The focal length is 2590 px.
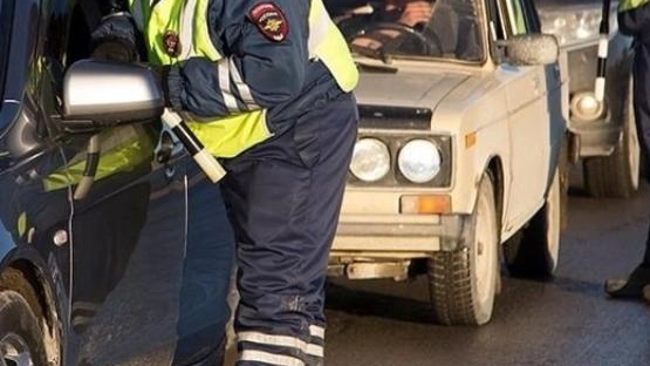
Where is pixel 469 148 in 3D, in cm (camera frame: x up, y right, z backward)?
(13, 53, -964)

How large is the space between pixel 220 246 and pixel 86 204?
899 mm

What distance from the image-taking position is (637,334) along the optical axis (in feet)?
32.8

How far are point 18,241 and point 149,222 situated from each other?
83cm

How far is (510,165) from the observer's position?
10295mm

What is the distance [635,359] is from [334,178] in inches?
111

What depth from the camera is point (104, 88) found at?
6382 millimetres

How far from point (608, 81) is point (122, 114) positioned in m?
7.30

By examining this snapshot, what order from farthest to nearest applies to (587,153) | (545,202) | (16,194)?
(587,153)
(545,202)
(16,194)

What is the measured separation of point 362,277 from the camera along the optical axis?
393 inches

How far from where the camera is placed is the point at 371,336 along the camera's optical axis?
9.97m

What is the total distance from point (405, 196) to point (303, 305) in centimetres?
275

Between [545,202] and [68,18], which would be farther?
[545,202]

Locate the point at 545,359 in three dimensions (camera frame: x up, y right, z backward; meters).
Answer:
(-0.64, 0.80, -9.41)

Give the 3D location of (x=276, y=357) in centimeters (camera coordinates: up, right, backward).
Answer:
(-46, -13, -688)

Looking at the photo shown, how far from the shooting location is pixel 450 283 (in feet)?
32.2

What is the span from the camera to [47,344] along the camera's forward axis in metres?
6.30

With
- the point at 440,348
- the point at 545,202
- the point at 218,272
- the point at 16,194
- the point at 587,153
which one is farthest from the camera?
the point at 587,153

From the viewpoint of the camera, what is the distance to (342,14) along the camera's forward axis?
1078 cm

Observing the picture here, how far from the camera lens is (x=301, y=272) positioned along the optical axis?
687 centimetres

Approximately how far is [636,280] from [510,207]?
2.94 ft

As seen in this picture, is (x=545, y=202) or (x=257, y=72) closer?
(x=257, y=72)

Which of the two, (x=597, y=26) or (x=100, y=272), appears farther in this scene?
(x=597, y=26)
